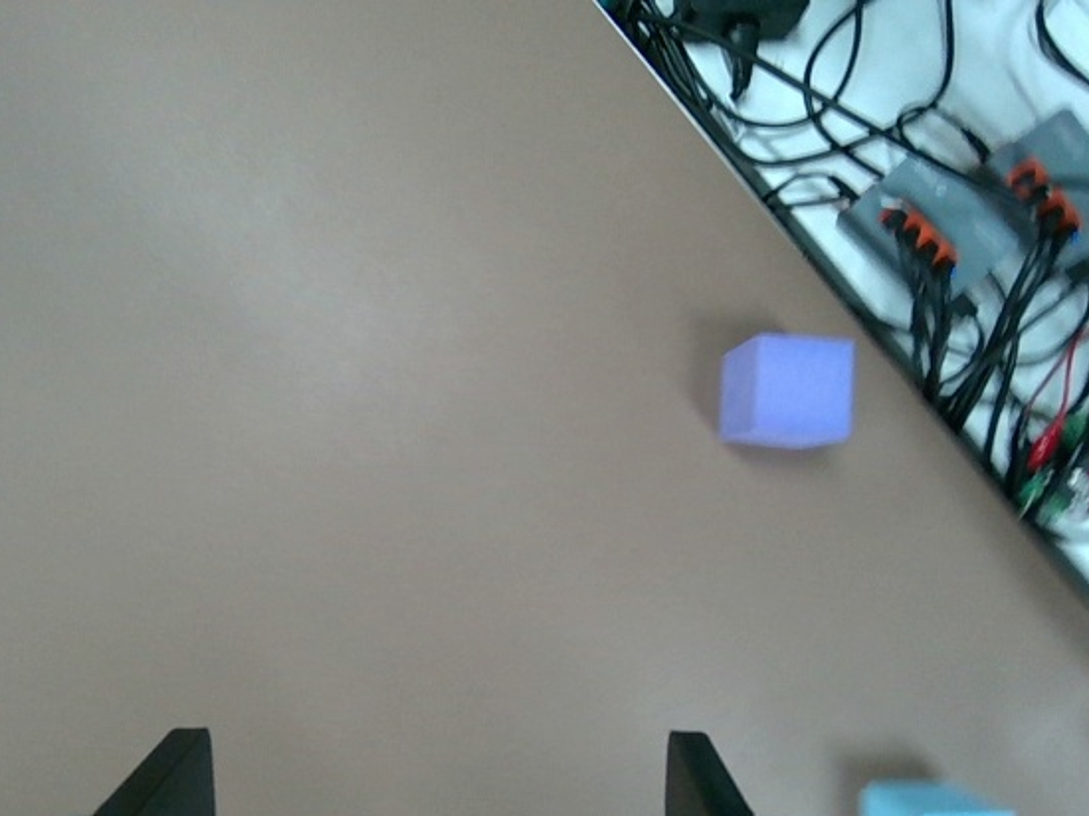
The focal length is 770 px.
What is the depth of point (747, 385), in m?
0.478
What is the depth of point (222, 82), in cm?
51.1
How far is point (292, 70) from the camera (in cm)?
51.4
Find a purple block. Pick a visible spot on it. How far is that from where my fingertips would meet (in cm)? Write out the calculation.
Where the fingertips would meet: pixel (439, 774), depth ≈ 16.4 cm
Purple block: pixel (787, 385), depth ≈ 46.5 cm
Forward = object depth - fingertip depth = 46.5 - 16.4 = 30.1 cm
Right of the fingertips ≈ 19.2 cm
Down from the fingertips ≈ -12.2 cm
Total distance = √(forward² + right² + down²) = √(30.1² + 19.2² + (-12.2)²) = 37.7 cm
